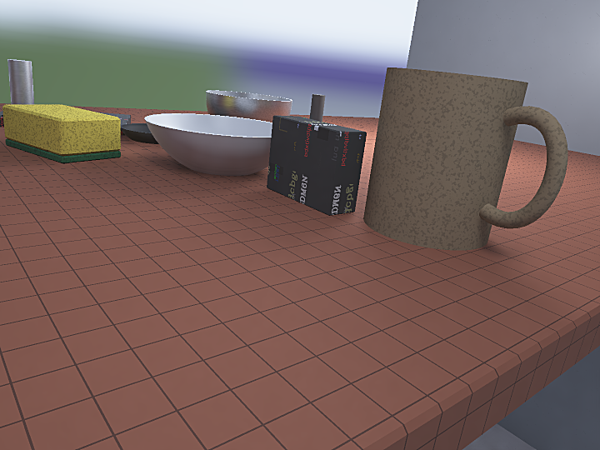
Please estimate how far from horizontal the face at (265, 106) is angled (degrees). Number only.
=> 87
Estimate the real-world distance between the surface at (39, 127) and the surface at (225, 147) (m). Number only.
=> 0.161
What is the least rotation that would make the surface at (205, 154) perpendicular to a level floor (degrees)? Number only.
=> 38
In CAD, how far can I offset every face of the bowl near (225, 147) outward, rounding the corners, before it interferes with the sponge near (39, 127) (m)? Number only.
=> 0.024
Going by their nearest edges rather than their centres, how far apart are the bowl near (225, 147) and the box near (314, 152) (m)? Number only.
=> 0.007
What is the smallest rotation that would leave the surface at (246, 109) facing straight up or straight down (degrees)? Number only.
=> 83
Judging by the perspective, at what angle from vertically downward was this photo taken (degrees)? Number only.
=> 72
